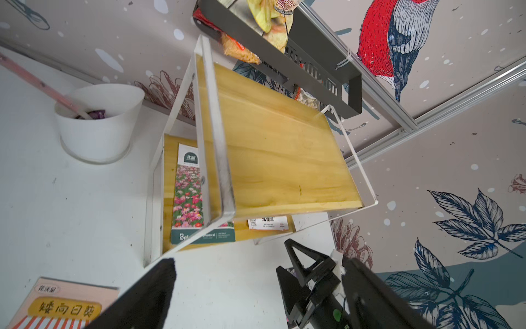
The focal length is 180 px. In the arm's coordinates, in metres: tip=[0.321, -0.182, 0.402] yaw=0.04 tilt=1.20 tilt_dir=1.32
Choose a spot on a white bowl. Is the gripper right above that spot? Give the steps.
White bowl: at (96, 141)
Going straight down, the gripper lands at: (137, 296)
Offset right in the image ≈ -0.157 m
Offset up in the image ≈ 0.211 m
Image right, in the arm's axes = (cos(yaw), sin(yaw)) = (cos(0.04), sin(0.04)) = (0.999, 0.040)
Image up, in the arm's axes = (-sin(yaw), cos(yaw)) = (-0.040, 0.999)
Move = offset right × image right + offset up × image up = -0.157 × (0.999, 0.040) + 0.211 × (-0.040, 0.999) = (-0.165, 0.205) m
Target = tip + move = (0.321, -0.182) + (-0.165, 0.205) = (0.156, 0.023) m
Length of the move = √((-0.165)² + 0.205²) = 0.263 m
Lined up (within 0.02 m)? 0.263 ≥ 0.02, so no
